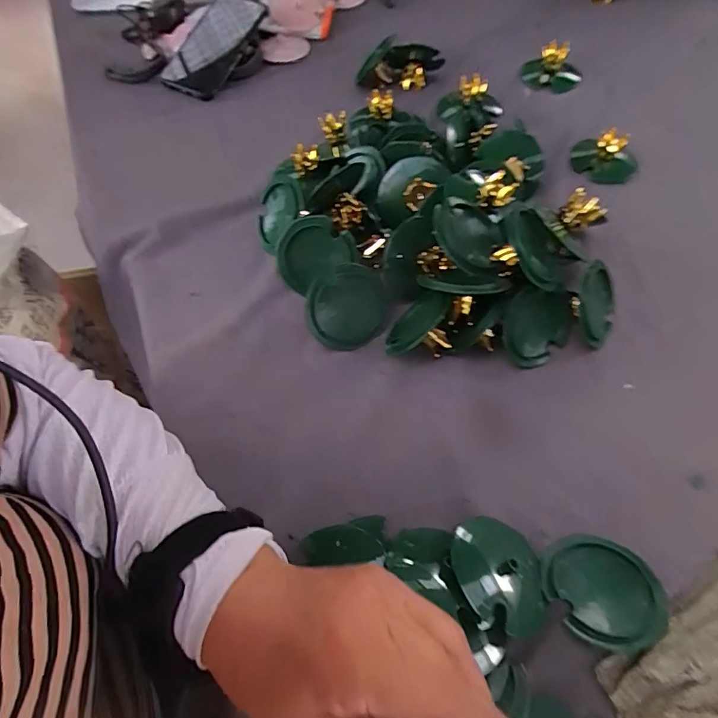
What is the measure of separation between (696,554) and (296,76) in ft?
2.444

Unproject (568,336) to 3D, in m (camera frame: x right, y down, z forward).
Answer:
(0.189, -0.020, 0.426)

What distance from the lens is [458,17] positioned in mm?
767

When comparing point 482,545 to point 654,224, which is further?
point 654,224

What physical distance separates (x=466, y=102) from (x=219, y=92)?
346mm

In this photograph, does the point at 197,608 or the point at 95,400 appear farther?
the point at 95,400

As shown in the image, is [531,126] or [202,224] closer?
[202,224]

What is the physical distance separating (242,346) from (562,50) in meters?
0.562

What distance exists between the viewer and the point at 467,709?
0.578 ft

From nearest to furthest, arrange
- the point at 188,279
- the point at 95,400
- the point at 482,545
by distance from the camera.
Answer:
the point at 95,400 < the point at 482,545 < the point at 188,279

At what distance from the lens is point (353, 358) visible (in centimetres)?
42.8

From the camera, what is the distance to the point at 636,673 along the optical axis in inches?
11.32

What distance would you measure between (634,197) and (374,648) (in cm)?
54.7

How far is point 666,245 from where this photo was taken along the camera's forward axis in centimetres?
52.9

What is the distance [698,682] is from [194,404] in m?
0.397

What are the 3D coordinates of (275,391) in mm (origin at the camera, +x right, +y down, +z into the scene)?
(-73, 28, 415)

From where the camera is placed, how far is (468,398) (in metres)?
0.406

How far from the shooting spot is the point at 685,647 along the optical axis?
0.946ft

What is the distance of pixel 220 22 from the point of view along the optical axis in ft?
2.831

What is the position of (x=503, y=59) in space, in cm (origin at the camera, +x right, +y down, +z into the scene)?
(20.0, -41.4, 65.1)

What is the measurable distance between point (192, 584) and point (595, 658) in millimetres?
261

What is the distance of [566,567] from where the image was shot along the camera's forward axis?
33.1cm

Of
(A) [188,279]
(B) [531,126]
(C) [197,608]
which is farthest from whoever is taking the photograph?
(B) [531,126]
